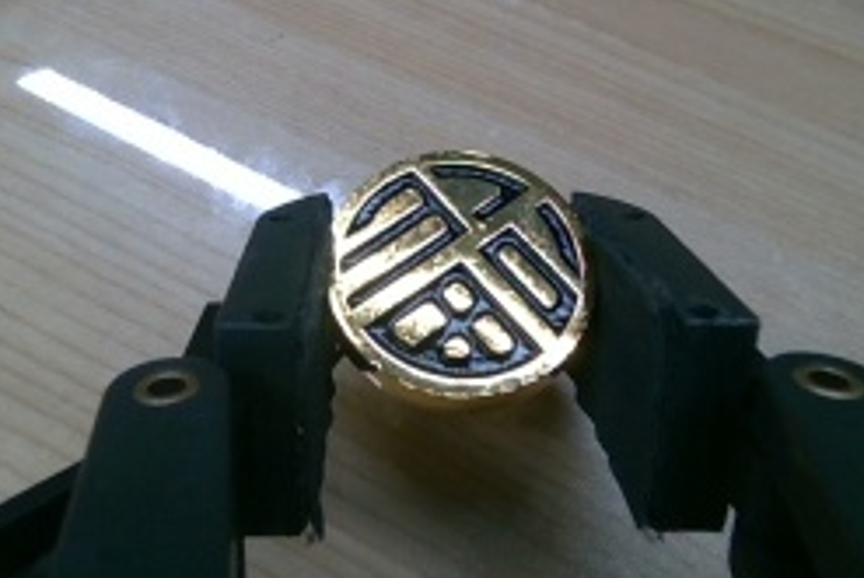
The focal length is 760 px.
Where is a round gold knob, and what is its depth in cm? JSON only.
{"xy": [459, 292], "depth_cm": 7.9}
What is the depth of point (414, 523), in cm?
10.6
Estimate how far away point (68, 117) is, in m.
0.141
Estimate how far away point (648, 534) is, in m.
0.105
